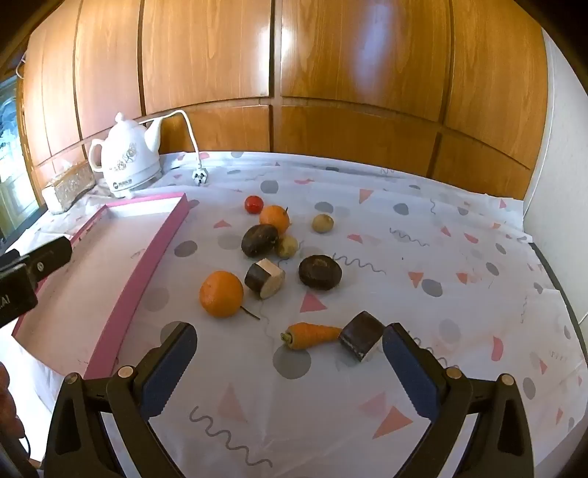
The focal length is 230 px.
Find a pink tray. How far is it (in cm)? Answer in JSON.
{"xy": [117, 238], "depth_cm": 27.7}
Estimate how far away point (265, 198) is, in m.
0.361
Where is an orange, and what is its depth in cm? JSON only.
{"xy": [221, 291], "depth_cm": 18.0}
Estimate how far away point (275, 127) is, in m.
0.457
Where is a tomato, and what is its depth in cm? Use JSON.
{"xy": [254, 203], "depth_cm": 32.0}
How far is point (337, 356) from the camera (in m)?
0.169
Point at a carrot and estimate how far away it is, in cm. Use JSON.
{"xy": [301, 336], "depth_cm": 16.8}
